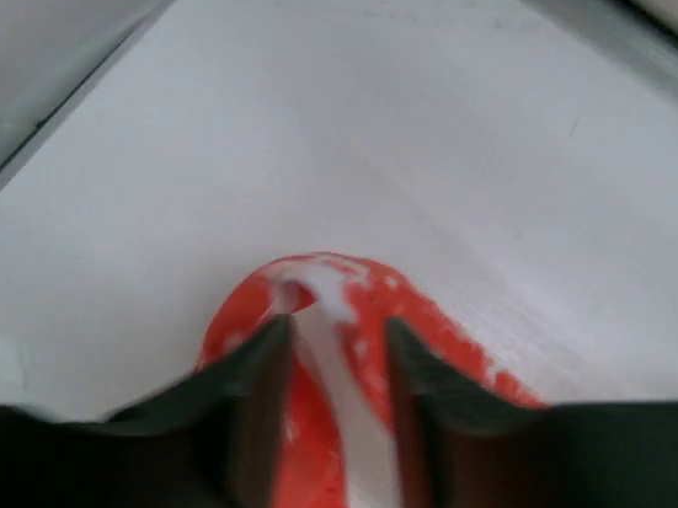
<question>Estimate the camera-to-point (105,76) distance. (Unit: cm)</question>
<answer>34.7</answer>
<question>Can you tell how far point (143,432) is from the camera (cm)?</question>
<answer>6.0</answer>
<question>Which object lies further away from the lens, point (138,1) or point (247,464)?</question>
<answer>point (138,1)</answer>
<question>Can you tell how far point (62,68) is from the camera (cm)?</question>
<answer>37.3</answer>
